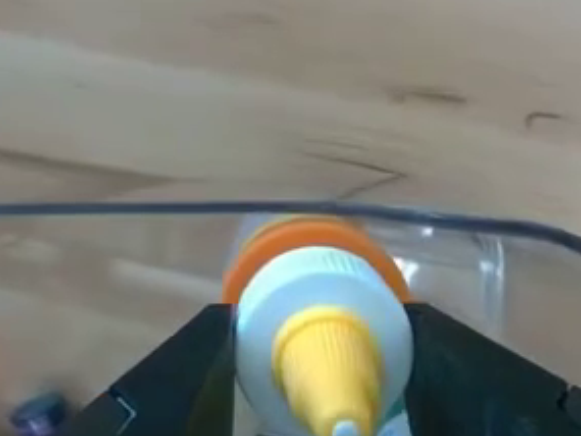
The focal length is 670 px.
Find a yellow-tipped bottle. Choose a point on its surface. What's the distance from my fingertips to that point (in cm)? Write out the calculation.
Where the fingertips would meet: pixel (332, 342), depth ≈ 10.9 cm
Yellow-tipped bottle: pixel (327, 361), depth ≈ 9.0 cm
Ahead = object depth - fingertip depth = 9.0 - 10.9 = -1.9 cm
Right of the fingertips ≈ -0.3 cm
Down from the fingertips ≈ -0.1 cm
Distance = √(ahead² + right² + down²) = √((-1.9)² + (-0.3)² + (-0.1)²) = 1.9 cm
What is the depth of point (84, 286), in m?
0.233
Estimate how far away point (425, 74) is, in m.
0.198
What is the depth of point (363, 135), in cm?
20.5
